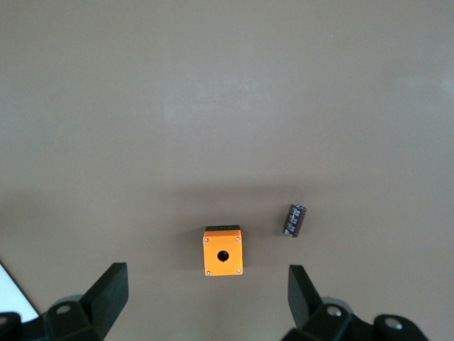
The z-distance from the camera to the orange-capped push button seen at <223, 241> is 20.1 in.
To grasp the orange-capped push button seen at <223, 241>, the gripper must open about 2.8 in.
